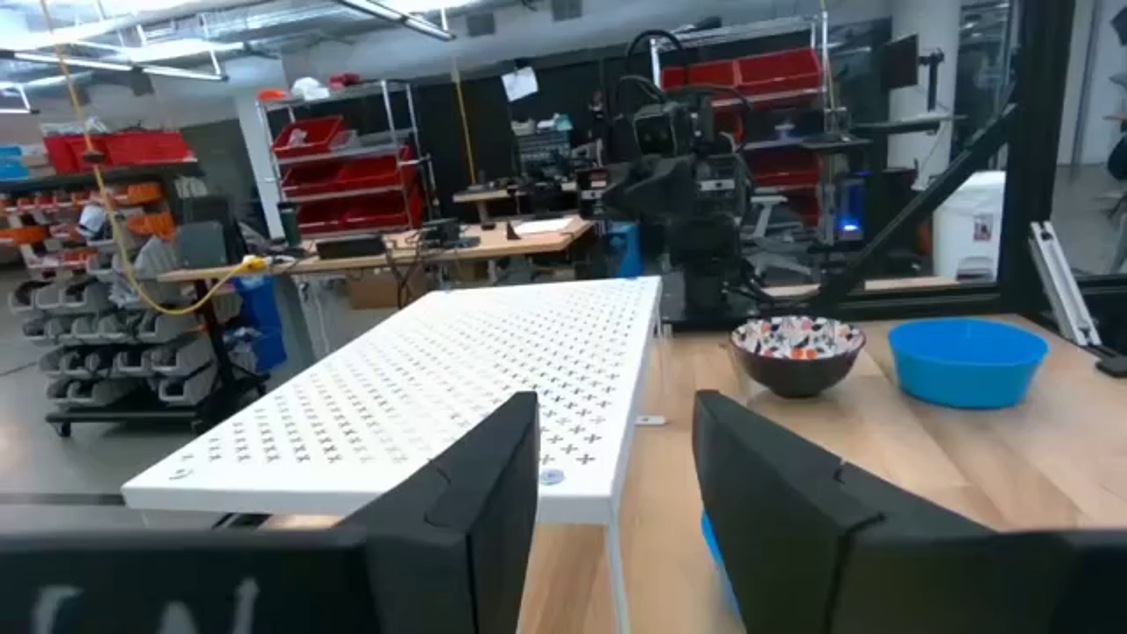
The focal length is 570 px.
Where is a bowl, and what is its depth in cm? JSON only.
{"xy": [807, 361], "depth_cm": 49.4}
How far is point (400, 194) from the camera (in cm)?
384.4
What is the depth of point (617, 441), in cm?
23.2
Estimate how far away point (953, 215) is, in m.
3.855
